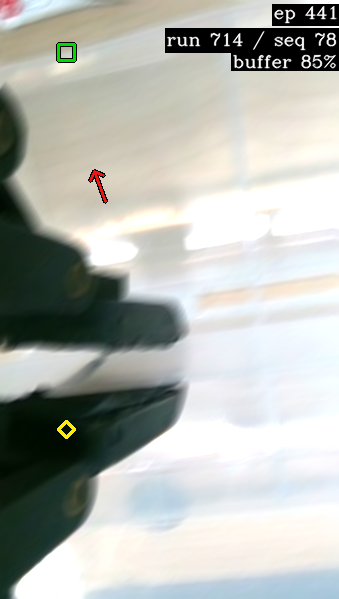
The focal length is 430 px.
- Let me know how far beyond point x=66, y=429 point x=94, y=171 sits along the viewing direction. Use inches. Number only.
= 7.5
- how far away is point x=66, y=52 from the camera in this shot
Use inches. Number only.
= 10.0
